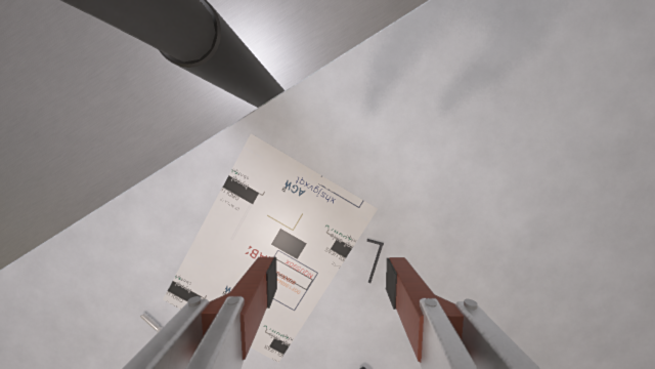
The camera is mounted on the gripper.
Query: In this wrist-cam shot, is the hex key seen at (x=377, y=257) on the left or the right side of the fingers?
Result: Right, that's it.
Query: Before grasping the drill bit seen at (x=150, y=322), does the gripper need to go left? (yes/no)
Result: yes
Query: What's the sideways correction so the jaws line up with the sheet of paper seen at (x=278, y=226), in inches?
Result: Close to 3.1 inches left.
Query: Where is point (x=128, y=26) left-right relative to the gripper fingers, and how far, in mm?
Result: Probably 179 millimeters left.
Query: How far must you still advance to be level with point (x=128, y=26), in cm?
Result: About 9.8 centimeters.
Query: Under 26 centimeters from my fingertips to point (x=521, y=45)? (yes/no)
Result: no
